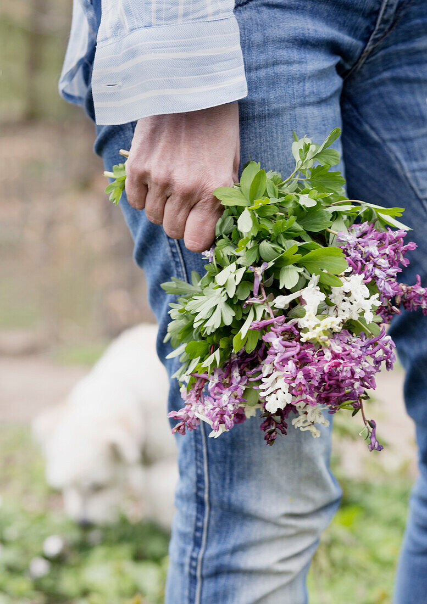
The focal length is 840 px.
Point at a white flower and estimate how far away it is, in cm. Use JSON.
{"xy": [353, 300], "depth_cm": 68.2}
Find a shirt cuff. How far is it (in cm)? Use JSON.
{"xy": [168, 71], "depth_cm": 71.2}
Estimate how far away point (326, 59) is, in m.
0.792
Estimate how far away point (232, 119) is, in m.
0.743
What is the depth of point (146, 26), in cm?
70.9
